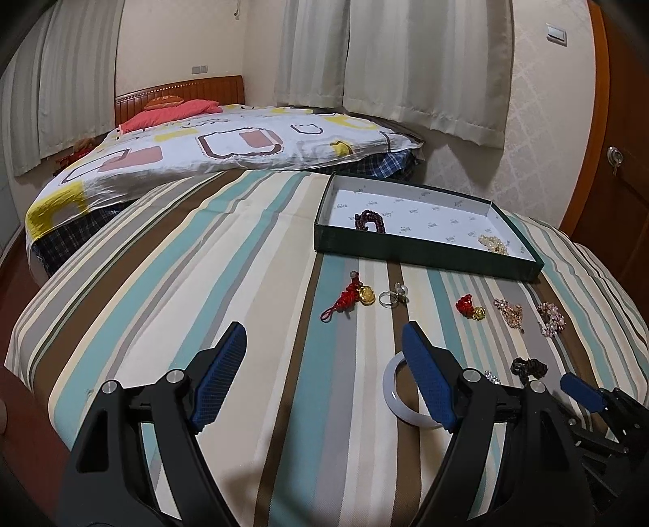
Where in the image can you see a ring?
(394, 296)

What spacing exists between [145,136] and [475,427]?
4.099ft

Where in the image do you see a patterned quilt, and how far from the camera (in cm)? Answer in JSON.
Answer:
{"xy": [203, 150], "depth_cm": 59.2}

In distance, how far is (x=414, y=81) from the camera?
78.9cm

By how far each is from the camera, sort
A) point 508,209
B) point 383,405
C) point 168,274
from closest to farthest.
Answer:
1. point 383,405
2. point 168,274
3. point 508,209

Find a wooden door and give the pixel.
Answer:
(617, 162)

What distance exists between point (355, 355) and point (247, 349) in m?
0.09

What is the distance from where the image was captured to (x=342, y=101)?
1.23m

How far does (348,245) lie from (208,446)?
9.36 inches

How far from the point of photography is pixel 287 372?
170 mm

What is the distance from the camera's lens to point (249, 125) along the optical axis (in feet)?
2.64

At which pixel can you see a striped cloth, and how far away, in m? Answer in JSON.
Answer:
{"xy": [203, 284], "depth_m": 0.233}

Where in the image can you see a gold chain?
(493,244)

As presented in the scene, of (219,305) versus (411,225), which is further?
(411,225)

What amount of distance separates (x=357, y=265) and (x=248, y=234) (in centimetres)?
14.4

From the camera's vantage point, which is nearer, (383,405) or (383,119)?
(383,405)

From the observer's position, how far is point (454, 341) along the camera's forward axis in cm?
19.7

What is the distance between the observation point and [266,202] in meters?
0.39

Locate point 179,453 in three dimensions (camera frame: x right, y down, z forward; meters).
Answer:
(-0.035, 0.046, 0.039)

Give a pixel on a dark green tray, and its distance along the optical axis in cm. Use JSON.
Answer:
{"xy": [426, 260], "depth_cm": 27.8}

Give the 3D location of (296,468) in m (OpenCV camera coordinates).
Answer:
(-0.017, 0.126, 0.112)

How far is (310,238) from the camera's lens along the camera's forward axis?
31.4 cm

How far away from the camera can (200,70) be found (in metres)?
1.76
